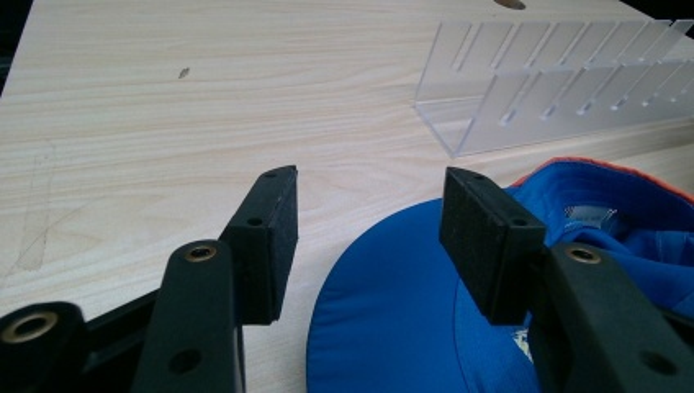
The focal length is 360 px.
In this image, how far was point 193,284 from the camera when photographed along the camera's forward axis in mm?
64

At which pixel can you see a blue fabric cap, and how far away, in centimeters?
[426, 326], 15.6 centimeters

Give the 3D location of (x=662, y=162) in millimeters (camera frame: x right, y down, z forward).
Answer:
(264, -28, 295)

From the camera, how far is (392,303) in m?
0.15

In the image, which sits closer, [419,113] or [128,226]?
[128,226]

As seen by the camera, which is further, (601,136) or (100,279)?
(601,136)

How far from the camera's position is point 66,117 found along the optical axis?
22.4 cm

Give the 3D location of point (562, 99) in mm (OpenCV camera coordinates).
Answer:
(148, -67, 243)

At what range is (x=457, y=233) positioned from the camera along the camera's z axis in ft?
0.33

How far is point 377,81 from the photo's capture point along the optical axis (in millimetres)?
308

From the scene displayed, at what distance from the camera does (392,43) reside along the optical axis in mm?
358

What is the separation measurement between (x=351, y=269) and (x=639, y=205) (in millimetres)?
175

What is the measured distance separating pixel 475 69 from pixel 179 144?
0.23 m

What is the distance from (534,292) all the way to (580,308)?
0.060ft

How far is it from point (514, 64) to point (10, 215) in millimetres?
350

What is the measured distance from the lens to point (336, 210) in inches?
8.26

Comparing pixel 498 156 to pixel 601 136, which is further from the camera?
pixel 601 136

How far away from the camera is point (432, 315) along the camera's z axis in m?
0.16
